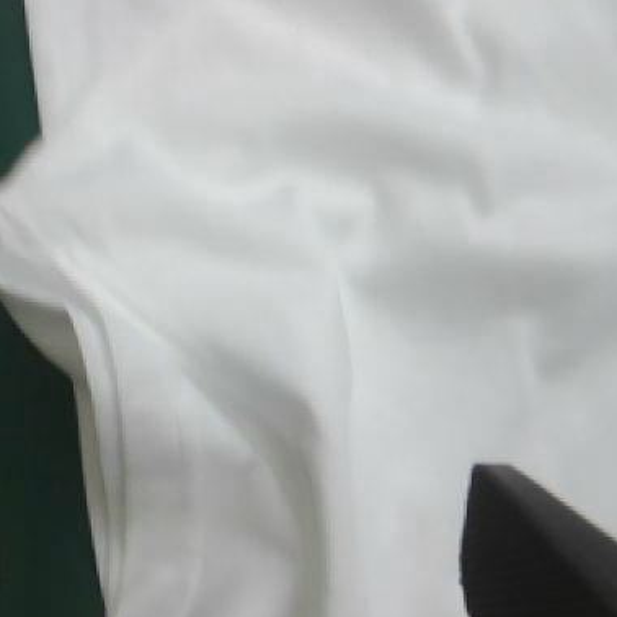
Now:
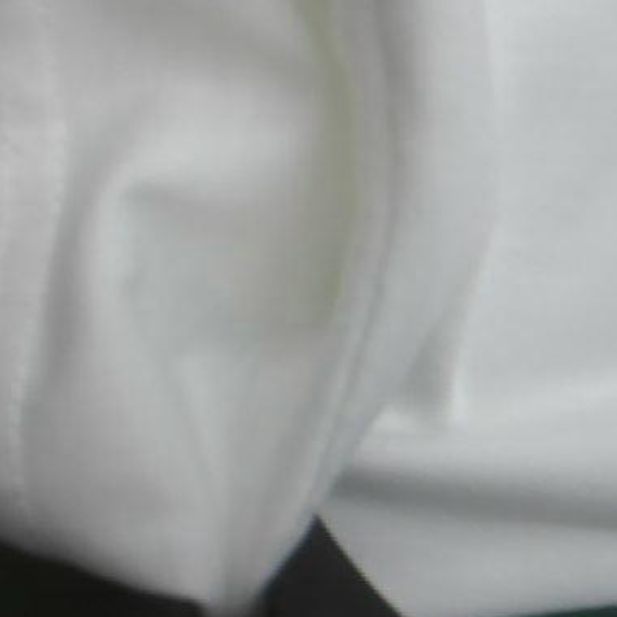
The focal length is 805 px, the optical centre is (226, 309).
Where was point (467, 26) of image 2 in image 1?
[408, 505]
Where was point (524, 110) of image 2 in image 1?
[437, 542]
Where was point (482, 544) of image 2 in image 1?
out of view
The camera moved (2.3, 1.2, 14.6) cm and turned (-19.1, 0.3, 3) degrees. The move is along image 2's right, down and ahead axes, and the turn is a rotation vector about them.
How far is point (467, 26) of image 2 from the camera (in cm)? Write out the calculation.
Same point in image 1: (408, 505)
Lens distortion: small
With the camera's turn undone = (408, 505) rotated by (19.1, -0.3, -3) degrees = (402, 223)
Parallax in y = 223 - 26 = 197 px
Pixels from centre = 223 - 309 = -86 px
Depth = (focal length × move down - pixels from centre × move ahead) / parallax = (805 × 1.2 - (-86) × 14.6) / 197 = (966 - (-1255.6)) / 197 = 2221.6 / 197 = 11.3 cm
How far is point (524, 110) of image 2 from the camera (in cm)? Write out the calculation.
Same point in image 1: (437, 542)
Lens distortion: small
With the camera's turn undone = (437, 542) rotated by (19.1, -0.3, -3) degrees = (430, 257)
Parallax in y = 257 - 110 = 147 px
Pixels from centre = 257 - 309 = -52 px
Depth = (focal length × move down - pixels from centre × move ahead) / parallax = (805 × 1.2 - (-52) × 14.6) / 147 = (966 - (-759.2)) / 147 = 1725.2 / 147 = 11.7 cm
